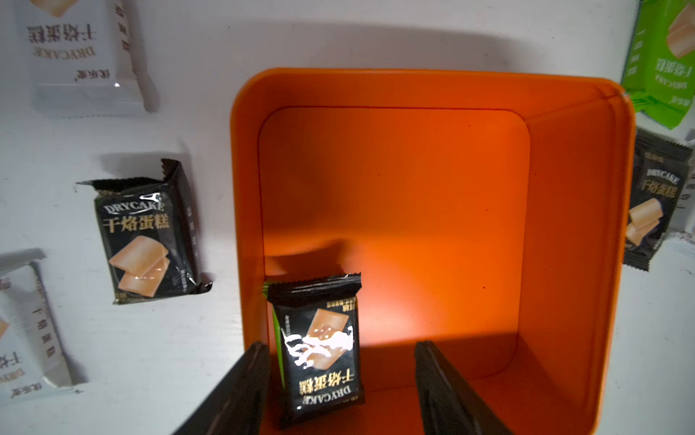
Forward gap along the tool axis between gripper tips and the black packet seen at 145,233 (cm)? Estimated 5cm.
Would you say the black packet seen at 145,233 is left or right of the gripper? Should be left.
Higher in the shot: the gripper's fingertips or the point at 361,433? In the shot, the gripper's fingertips appear higher than the point at 361,433.
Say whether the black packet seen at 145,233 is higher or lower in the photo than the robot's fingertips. The black packet seen at 145,233 is higher in the photo.
